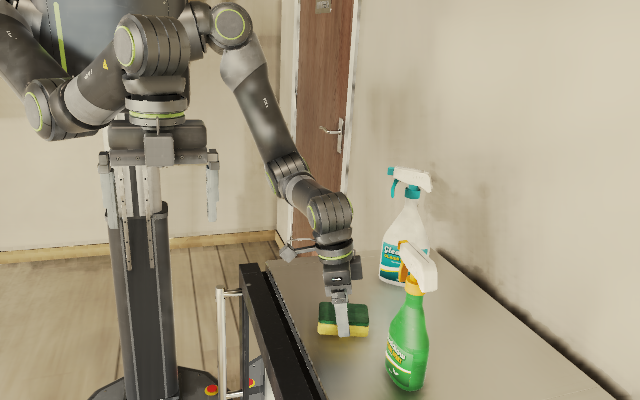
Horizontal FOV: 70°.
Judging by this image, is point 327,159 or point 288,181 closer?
point 288,181

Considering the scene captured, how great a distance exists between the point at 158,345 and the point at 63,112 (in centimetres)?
96.2

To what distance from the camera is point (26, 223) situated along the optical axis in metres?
2.747

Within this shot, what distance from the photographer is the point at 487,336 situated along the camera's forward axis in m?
0.877

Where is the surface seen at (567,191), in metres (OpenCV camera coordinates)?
(0.464, -0.016, 0.856)

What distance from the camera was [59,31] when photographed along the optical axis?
34.46 inches

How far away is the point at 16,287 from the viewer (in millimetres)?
2539

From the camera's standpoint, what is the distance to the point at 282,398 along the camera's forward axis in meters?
0.708

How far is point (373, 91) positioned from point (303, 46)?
3.048ft

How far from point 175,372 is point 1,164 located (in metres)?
1.914

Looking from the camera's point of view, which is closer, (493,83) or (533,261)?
(533,261)

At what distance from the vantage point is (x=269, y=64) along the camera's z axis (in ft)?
9.427

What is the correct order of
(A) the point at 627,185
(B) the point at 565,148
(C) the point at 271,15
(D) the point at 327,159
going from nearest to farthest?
1. (A) the point at 627,185
2. (B) the point at 565,148
3. (D) the point at 327,159
4. (C) the point at 271,15

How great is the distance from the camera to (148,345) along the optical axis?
1390mm

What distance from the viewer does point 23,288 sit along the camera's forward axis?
2.533 m

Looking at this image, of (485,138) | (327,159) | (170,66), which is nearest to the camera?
(170,66)

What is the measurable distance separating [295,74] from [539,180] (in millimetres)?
1847

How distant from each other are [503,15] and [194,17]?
0.660 m

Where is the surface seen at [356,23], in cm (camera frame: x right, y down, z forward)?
(13.6, -65.7, 170.0)

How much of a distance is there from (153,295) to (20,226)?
6.310ft

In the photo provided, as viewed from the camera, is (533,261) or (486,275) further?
(486,275)

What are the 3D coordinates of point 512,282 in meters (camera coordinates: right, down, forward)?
(0.426, 0.182, 1.010)

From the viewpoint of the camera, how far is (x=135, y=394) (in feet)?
4.711
